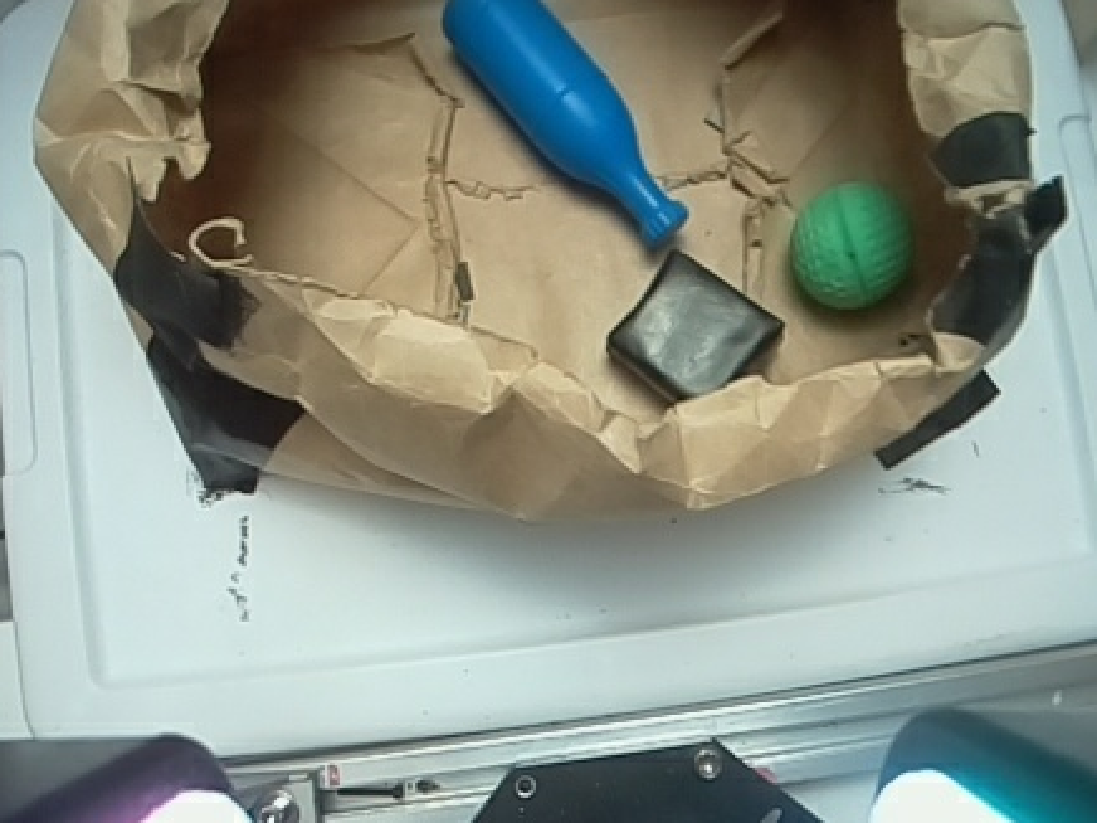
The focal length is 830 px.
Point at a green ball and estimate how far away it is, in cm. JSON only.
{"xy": [854, 230], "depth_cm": 26.5}
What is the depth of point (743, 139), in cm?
29.7
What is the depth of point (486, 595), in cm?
28.3
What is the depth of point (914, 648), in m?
0.281
